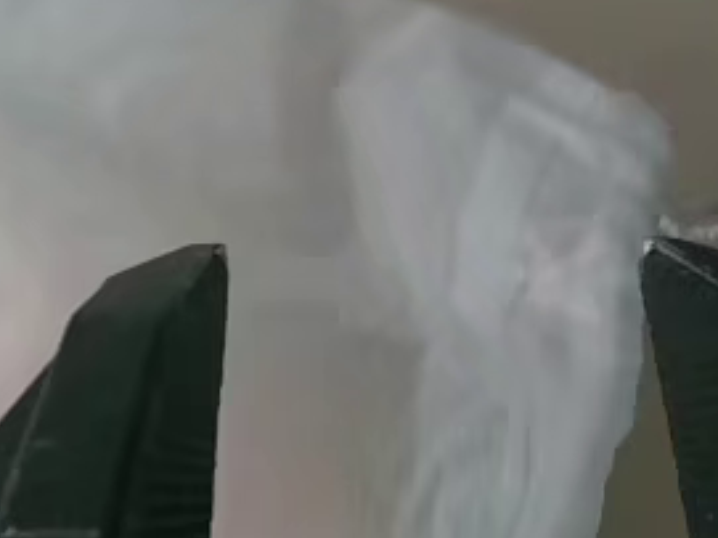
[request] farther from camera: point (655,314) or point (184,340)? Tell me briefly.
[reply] For point (655,314) versus point (184,340), the deeper object is point (655,314).
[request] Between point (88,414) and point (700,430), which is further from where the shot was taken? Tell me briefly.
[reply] Comparing point (88,414) and point (700,430), the more distant object is point (700,430).
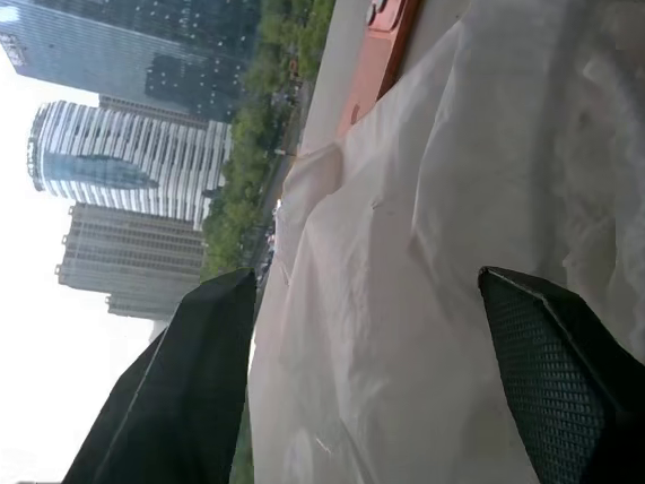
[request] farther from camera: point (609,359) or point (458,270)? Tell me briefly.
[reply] For point (609,359) versus point (458,270), the deeper object is point (458,270).
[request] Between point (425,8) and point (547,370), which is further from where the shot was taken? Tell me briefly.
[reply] Comparing point (425,8) and point (547,370), the more distant object is point (425,8).
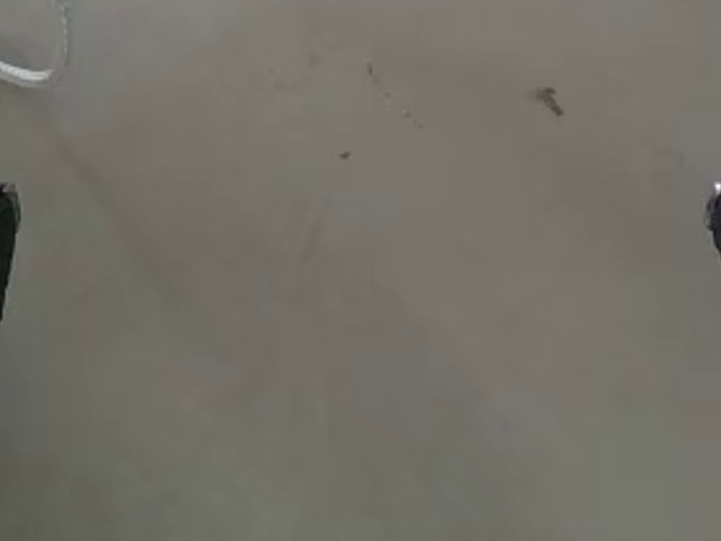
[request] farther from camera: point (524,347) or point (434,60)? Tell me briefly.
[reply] For point (524,347) versus point (434,60), the deeper object is point (434,60).
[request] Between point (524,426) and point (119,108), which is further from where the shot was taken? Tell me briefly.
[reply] Comparing point (524,426) and point (119,108), the more distant object is point (119,108).
